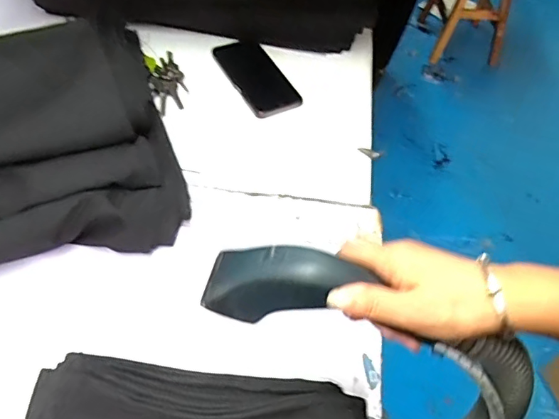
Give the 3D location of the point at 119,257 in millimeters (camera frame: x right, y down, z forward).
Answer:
(-179, 54, 560)

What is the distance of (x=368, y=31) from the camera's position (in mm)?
775

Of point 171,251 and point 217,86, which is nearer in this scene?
point 171,251

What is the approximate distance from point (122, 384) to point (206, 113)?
1.374ft

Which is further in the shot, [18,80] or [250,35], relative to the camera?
[250,35]

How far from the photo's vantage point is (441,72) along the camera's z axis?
235.2cm

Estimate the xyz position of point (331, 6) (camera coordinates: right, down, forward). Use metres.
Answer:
(0.077, -0.297, 0.731)

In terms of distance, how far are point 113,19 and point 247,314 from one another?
481 millimetres

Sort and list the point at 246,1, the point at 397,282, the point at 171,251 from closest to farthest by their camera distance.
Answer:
1. the point at 397,282
2. the point at 171,251
3. the point at 246,1

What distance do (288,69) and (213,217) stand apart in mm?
293

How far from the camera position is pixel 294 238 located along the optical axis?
582mm

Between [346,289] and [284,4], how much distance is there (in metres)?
0.52

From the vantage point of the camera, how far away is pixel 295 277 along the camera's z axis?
36.0 cm

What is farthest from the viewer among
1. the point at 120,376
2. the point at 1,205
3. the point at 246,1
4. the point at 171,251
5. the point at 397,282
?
the point at 246,1

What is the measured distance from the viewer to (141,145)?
54.7 centimetres

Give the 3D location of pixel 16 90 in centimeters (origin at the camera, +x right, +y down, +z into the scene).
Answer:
(-27.8, -12.6, 52.7)

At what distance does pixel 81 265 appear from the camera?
55.2 cm

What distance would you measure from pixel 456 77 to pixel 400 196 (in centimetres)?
91.8

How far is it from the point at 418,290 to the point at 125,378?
0.24 metres

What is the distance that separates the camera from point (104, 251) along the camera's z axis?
557 mm

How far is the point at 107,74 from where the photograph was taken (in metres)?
0.52

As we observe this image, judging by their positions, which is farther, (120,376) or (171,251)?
(171,251)

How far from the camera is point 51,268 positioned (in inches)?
21.31
